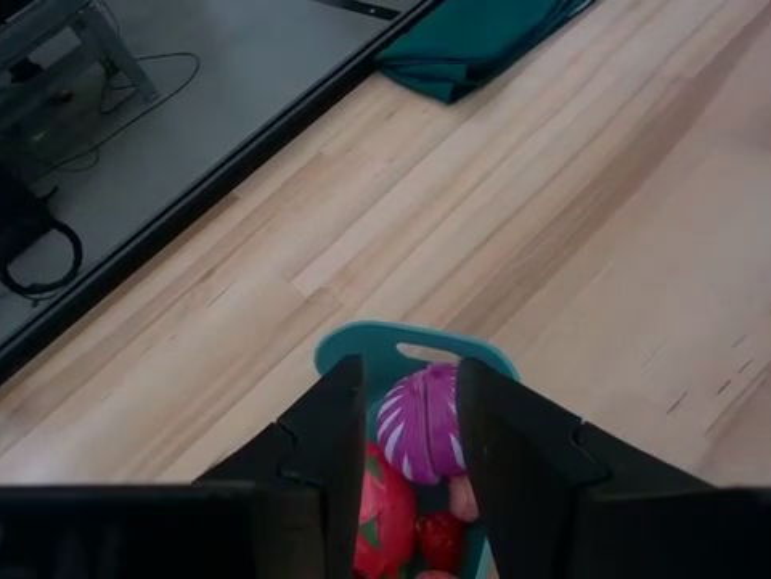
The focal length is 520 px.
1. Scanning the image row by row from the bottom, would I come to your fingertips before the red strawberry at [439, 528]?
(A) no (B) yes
A
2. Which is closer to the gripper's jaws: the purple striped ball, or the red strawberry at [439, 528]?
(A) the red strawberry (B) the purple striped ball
B
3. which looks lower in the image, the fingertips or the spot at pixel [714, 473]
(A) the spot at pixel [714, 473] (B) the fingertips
A
